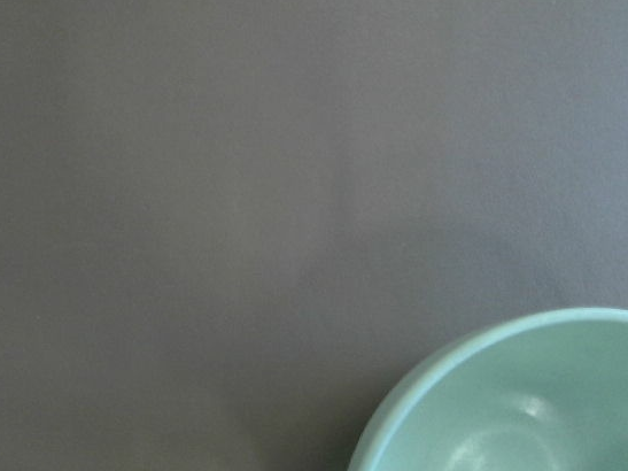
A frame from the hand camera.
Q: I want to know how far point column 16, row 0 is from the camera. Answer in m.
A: 0.165
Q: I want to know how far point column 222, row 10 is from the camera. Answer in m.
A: 0.175
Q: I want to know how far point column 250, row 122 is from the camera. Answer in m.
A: 0.176
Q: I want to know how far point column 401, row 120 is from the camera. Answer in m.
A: 0.184
